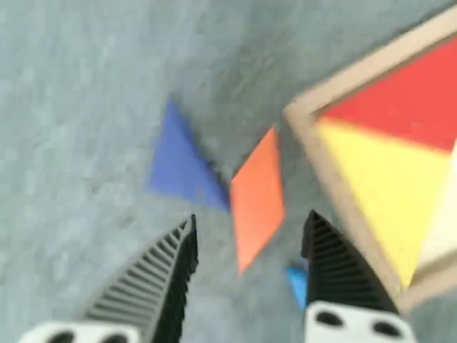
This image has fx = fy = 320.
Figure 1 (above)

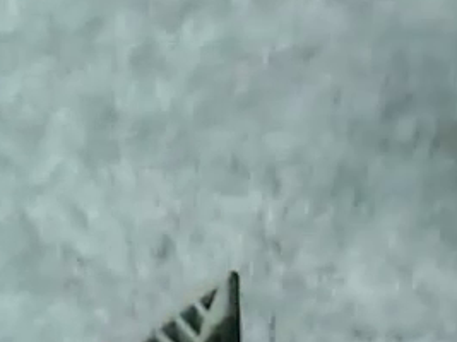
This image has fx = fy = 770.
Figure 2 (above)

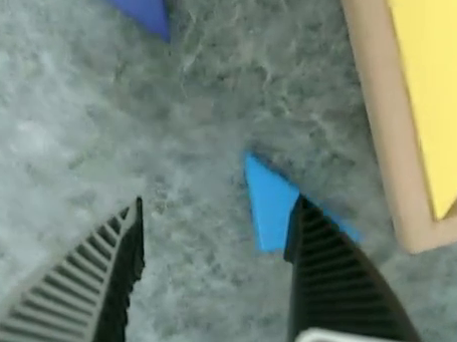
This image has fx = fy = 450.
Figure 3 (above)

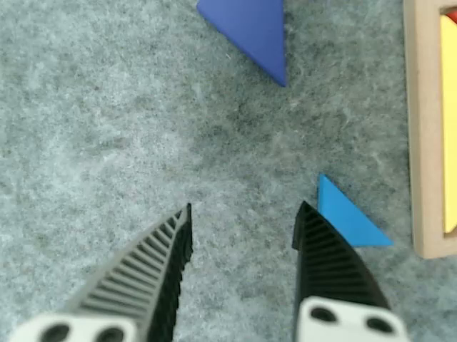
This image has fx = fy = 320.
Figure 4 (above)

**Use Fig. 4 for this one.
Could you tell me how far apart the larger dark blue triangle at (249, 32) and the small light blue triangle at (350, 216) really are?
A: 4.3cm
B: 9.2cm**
B

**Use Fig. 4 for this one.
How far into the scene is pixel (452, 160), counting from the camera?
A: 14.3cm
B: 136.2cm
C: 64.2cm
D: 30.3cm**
A

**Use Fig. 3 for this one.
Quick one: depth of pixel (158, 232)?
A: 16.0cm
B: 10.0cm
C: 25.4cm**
A

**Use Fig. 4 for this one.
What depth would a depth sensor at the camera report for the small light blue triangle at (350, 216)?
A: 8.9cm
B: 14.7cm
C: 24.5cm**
B

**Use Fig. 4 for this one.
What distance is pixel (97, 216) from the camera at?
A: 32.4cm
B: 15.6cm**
B

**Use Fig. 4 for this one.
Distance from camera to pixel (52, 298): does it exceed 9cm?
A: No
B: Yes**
B

